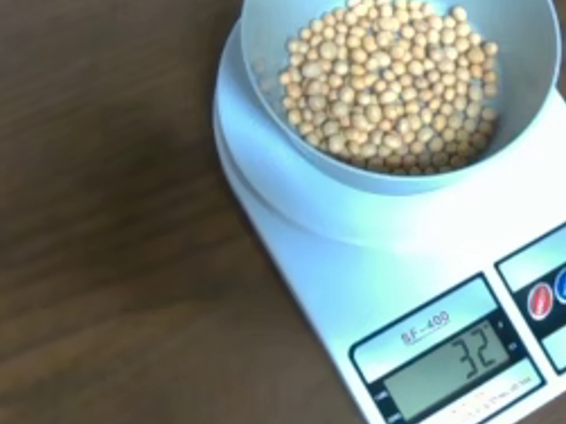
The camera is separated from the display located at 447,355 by 11.7 in.
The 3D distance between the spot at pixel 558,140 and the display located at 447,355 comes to 4.4 in.
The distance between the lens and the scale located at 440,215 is 12.1 in.
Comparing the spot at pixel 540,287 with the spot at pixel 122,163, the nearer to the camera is the spot at pixel 540,287.
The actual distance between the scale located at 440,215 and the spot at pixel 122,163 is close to 5.9 in.
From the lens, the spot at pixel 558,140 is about 12.7 in away.
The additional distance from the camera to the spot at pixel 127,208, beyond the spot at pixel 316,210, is 1.9 in.
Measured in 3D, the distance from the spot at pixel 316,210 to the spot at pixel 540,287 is 4.0 in.
